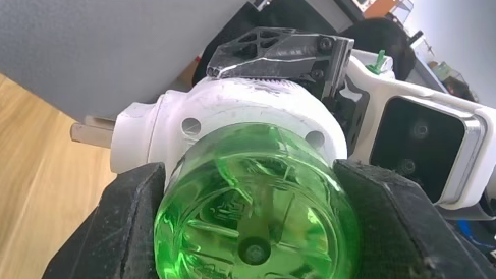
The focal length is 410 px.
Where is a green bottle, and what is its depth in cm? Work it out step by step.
Pixel: (254, 242)
Edge pixels: (155, 230), (359, 230)
Size in pixels = 359 - 155 = 204 px
True size: about 4.1 cm
Depth = focal length * true size / size in pixels = 410 * 4.1 / 204 = 8.2 cm
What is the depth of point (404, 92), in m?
0.181
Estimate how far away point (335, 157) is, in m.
0.113
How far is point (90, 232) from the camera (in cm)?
6.9
